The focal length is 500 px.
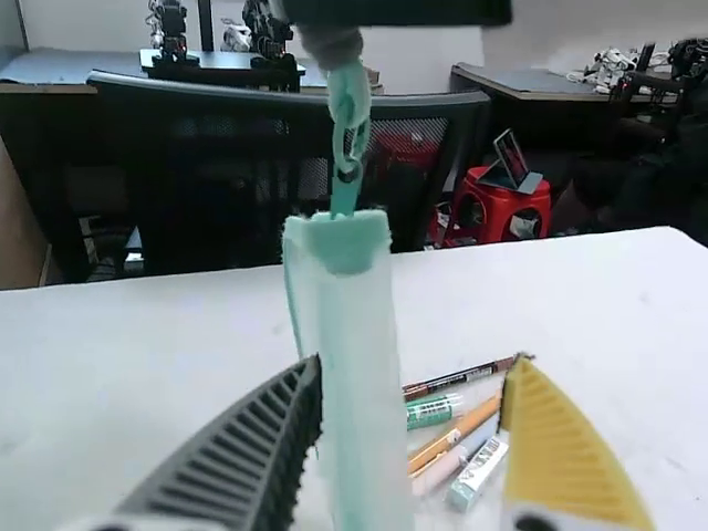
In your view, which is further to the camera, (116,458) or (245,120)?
(245,120)

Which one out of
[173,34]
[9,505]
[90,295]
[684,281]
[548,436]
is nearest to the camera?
[548,436]

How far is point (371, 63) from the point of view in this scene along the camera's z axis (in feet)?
7.095

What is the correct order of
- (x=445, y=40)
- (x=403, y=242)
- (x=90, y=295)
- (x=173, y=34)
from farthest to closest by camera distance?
(x=445, y=40) > (x=173, y=34) > (x=403, y=242) > (x=90, y=295)

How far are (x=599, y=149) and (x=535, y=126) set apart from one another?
27.7 cm

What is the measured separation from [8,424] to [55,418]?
32mm

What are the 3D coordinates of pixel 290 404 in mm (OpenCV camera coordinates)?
(-14, 29, 107)

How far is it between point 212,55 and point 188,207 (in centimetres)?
77.2

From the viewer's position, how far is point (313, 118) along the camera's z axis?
1.874 feet

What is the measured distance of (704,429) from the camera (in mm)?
405

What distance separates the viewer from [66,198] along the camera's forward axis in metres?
1.500

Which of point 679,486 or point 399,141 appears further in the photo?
point 399,141

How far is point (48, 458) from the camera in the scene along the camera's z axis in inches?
13.33

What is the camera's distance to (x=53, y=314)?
472 millimetres

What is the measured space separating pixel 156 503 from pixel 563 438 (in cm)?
7.9

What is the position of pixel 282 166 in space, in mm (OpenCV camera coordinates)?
(-92, -128, 638)

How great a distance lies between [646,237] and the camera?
72.7 cm

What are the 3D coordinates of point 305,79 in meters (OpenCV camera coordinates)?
(-0.165, -0.636, 1.696)

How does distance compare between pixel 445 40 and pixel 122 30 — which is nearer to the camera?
pixel 122 30

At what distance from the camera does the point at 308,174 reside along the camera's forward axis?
2.136ft

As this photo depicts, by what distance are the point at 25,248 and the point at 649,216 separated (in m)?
1.801

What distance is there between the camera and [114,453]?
34.6cm

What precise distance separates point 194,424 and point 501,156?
1.611 m
